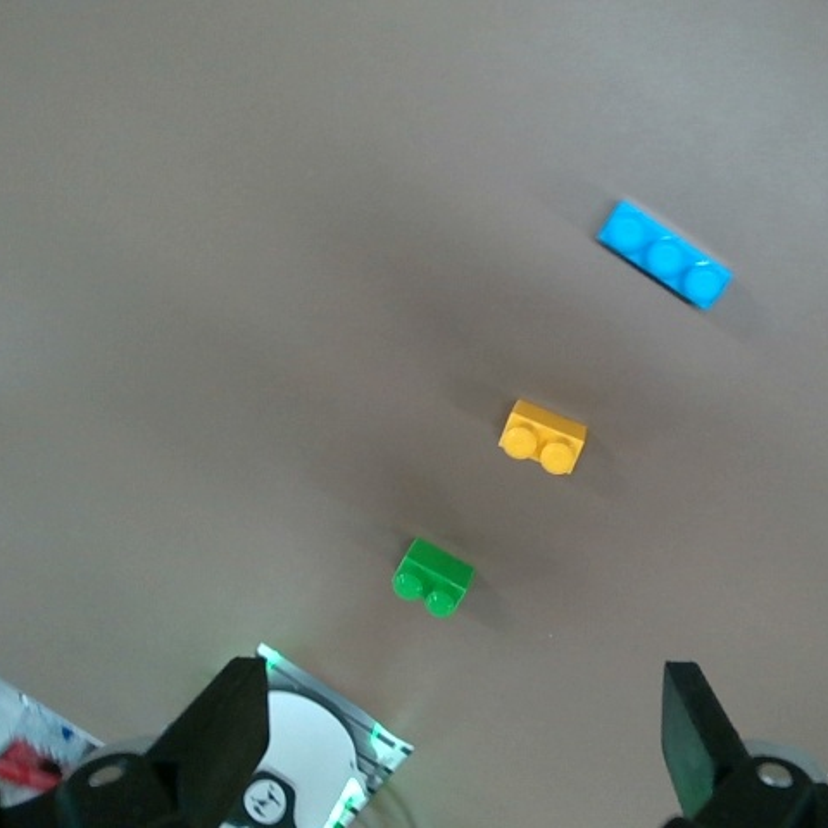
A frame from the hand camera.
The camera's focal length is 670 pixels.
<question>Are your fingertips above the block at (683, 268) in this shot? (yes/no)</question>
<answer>No.</answer>
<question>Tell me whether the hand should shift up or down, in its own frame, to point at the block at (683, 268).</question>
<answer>Up.</answer>
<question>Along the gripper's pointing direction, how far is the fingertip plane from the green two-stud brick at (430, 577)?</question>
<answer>Approximately 411 mm.</answer>
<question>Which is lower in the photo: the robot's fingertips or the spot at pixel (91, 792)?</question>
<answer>The spot at pixel (91, 792).</answer>
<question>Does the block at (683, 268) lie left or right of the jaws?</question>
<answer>Right.</answer>
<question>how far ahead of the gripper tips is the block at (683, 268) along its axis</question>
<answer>Approximately 316 mm.</answer>
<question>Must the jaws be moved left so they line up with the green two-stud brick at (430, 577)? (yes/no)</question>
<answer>Yes.</answer>
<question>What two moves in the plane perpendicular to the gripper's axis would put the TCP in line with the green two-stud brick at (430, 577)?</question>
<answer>Left 61 mm, then down 110 mm.</answer>
